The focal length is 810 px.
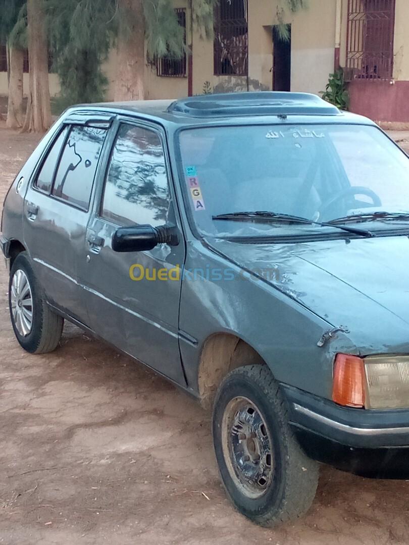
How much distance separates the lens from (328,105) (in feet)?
15.3

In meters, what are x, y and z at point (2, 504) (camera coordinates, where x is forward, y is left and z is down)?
(3.67, 0.92, 1.06)

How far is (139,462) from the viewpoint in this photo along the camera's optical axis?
13.4ft

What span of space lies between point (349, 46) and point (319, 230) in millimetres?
16470

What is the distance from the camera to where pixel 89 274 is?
455cm

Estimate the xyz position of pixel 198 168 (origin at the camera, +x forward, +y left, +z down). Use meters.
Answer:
(4.03, 0.03, -0.52)

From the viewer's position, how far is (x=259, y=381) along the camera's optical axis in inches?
128

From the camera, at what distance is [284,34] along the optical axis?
18031mm

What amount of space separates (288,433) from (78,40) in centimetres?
1334

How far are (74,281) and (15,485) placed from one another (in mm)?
1325

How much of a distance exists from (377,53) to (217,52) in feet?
19.8

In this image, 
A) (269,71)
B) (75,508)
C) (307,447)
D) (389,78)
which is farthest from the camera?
(269,71)

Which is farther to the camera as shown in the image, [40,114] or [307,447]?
[40,114]

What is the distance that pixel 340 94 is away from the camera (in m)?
19.5

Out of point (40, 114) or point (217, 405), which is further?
point (40, 114)

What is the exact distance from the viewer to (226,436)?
358 cm

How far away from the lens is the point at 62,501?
3.70 m

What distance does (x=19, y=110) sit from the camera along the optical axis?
22.4 metres

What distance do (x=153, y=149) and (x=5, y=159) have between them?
12.7 meters

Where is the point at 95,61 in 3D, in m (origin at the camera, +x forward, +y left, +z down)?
(19.41, 2.63, -5.08)

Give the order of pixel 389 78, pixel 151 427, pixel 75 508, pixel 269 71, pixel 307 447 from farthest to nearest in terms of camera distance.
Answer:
pixel 269 71 → pixel 389 78 → pixel 151 427 → pixel 75 508 → pixel 307 447

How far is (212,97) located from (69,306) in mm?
1515

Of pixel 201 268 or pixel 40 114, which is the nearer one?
pixel 201 268
